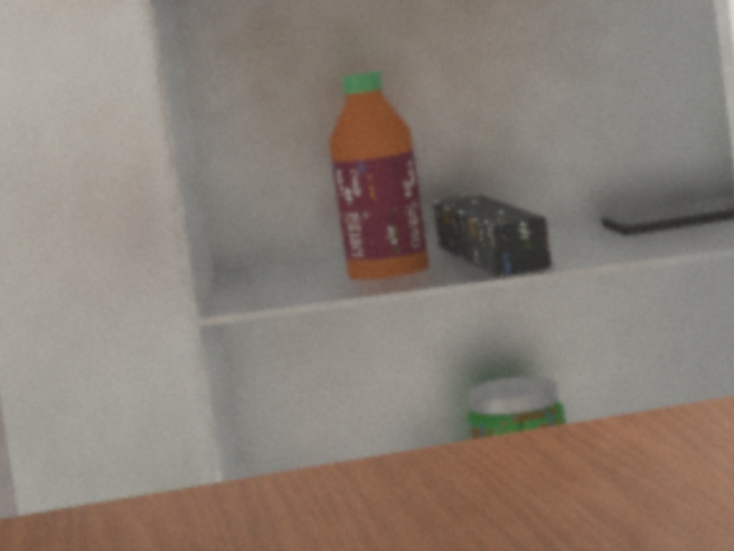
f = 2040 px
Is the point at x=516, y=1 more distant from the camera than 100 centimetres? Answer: yes
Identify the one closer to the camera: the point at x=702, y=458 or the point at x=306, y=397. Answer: The point at x=702, y=458 sits closer.
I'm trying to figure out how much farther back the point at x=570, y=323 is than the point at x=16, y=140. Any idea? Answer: That's about 50 centimetres.
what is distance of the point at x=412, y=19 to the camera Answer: The depth is 169 centimetres.
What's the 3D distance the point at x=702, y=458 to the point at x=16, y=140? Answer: I'd say 56 centimetres.
